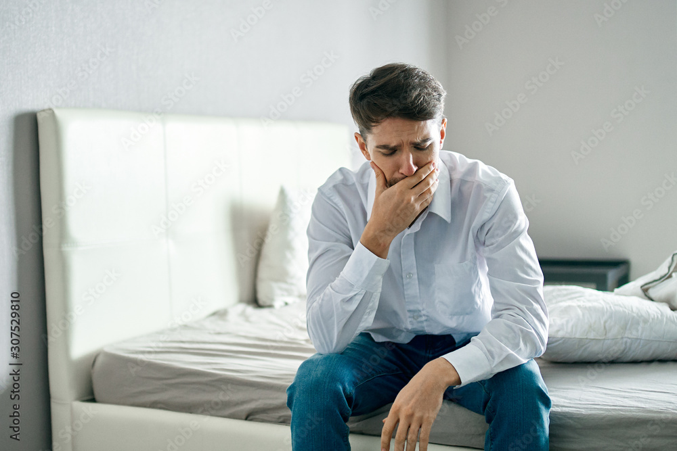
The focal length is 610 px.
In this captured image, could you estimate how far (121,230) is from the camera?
1.73 m

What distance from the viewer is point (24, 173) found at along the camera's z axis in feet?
5.09

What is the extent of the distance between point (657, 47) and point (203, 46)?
7.87ft

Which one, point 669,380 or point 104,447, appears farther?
point 104,447

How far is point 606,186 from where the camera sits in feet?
11.0

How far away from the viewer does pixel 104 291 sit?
1.68m

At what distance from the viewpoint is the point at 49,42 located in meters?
1.59

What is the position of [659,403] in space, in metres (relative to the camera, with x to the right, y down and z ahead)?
(0.62, 0.34, 1.17)

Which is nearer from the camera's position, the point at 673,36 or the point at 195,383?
the point at 195,383

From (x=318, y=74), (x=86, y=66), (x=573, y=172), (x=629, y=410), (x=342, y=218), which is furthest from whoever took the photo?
(x=573, y=172)

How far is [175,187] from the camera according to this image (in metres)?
1.92

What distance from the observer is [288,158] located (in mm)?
2453

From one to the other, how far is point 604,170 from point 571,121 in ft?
1.09

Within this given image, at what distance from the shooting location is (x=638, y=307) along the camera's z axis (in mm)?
1446

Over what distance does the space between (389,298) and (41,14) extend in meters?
1.14

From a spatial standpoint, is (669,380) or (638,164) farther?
(638,164)

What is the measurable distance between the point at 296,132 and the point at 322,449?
1.62 metres

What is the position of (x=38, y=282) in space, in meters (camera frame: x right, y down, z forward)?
(-0.78, 0.15, 1.60)

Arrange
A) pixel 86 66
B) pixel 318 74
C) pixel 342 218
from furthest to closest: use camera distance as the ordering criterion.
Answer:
pixel 318 74
pixel 86 66
pixel 342 218

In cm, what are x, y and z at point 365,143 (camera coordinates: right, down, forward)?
(6, -18, 135)

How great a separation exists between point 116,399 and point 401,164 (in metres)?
0.99

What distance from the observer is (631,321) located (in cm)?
141

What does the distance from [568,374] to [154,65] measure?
148cm
